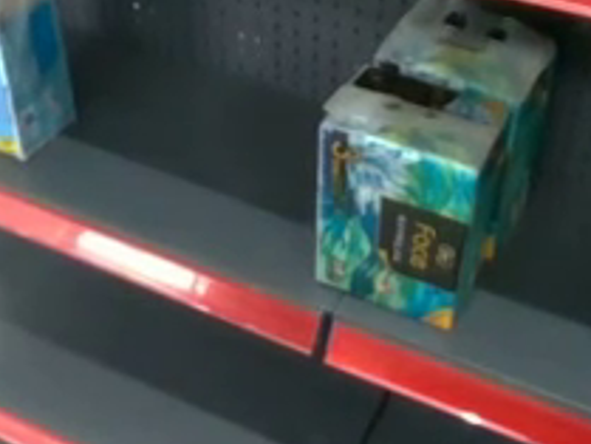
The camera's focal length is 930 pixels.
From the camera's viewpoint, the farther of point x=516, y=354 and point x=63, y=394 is point x=63, y=394.
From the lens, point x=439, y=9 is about 833 millimetres away.
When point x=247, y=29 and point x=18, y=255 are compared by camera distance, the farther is point x=18, y=255.
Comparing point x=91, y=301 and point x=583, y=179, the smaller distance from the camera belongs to point x=583, y=179.
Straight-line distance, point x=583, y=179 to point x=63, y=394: 670 millimetres.
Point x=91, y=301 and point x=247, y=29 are 473 millimetres apart.
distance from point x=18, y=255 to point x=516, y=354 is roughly 791 millimetres
